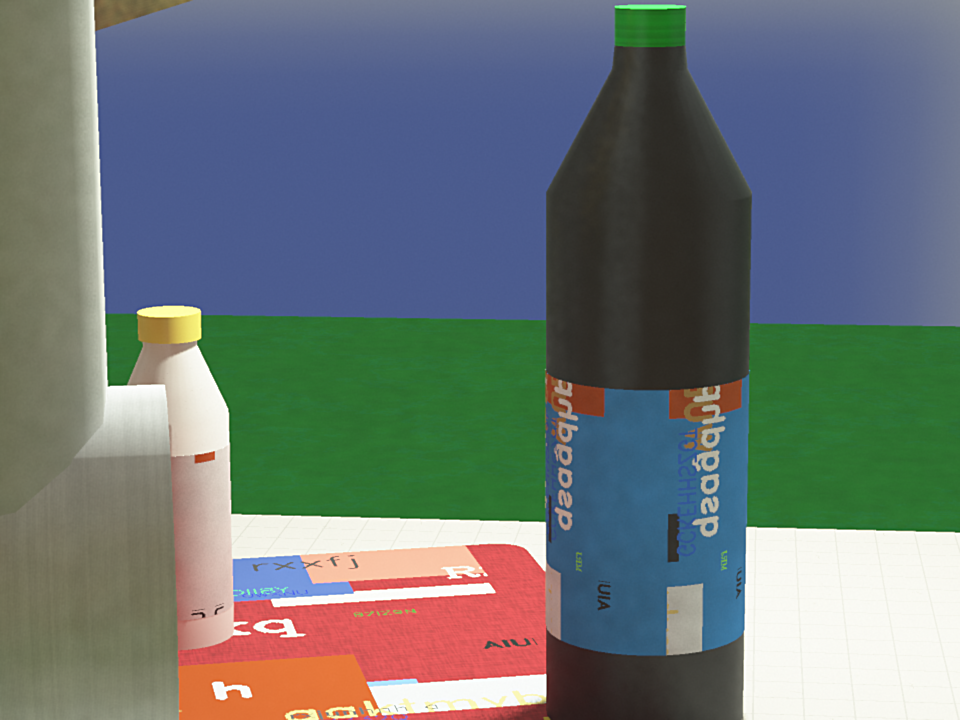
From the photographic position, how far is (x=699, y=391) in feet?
3.238

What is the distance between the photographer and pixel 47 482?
25.97 inches

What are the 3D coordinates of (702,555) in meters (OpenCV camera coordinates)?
(0.094, 0.083, 1.002)

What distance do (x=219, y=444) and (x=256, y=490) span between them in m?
2.847

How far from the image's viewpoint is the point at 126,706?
670 millimetres

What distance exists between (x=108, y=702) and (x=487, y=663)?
46.9 centimetres

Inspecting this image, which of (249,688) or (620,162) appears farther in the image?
(249,688)

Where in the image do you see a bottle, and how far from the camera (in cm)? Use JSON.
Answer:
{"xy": [647, 396], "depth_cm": 98.3}

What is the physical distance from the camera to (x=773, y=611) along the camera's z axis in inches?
47.32

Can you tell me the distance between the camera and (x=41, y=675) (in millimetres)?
658

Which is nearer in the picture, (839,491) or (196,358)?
(196,358)

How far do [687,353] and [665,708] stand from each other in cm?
15.4

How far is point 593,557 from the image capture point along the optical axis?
1.004 meters

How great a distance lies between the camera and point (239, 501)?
3.897m

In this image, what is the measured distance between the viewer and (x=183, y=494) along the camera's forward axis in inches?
44.47

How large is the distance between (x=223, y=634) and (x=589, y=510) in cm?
24.2

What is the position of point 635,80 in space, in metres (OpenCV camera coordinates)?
(0.065, -0.117, 0.985)
